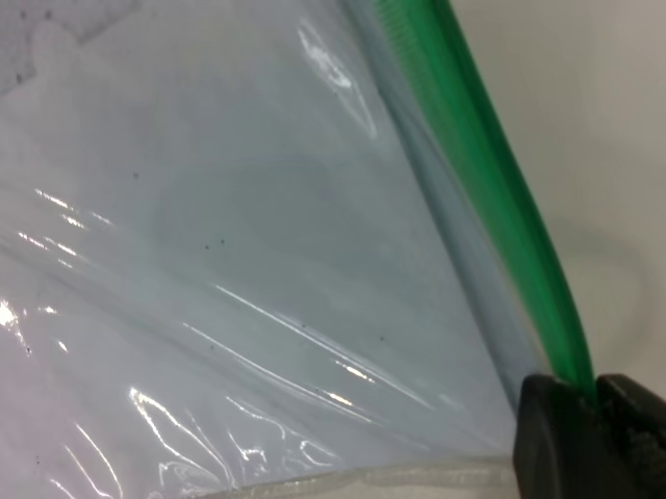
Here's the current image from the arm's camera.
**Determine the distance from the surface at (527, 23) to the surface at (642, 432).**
13.5 cm

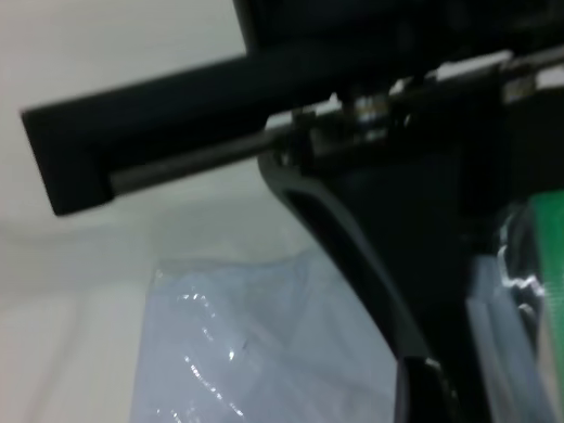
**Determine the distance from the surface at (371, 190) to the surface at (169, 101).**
3.6 cm

